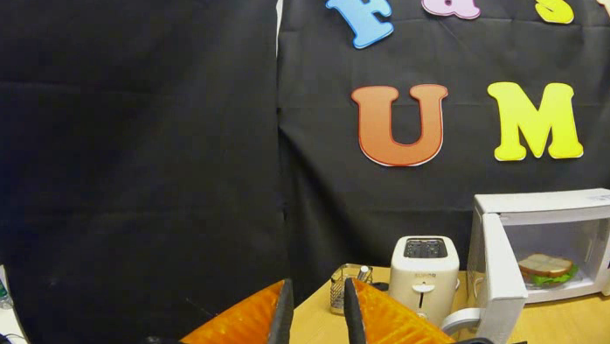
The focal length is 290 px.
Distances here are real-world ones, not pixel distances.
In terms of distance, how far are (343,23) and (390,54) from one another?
9.78 inches

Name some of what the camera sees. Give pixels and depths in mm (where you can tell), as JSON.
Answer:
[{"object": "small wire holder", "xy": [337, 298]}, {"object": "sandwich", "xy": [546, 268], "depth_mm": 337}, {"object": "white toaster", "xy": [425, 275], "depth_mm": 395}]

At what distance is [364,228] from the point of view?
88.0 centimetres

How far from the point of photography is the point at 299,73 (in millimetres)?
986

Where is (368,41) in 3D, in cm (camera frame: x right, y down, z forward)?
(22.5, -54.1, 90.2)

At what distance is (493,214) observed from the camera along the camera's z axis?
0.401 meters

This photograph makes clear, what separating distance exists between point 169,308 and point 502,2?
1.617 metres

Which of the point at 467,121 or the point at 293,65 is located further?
the point at 293,65

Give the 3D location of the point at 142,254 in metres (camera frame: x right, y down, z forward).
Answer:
(-0.418, 0.239, 0.599)

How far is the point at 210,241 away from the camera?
29.35 inches

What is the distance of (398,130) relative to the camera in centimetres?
85.1

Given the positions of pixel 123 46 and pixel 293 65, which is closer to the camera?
pixel 123 46

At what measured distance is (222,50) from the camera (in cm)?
77.5

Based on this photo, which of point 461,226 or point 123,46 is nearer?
point 123,46

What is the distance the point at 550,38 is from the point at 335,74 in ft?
2.809

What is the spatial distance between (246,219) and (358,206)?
36.1cm

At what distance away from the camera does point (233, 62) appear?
80.9 centimetres

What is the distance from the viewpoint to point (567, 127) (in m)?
0.600
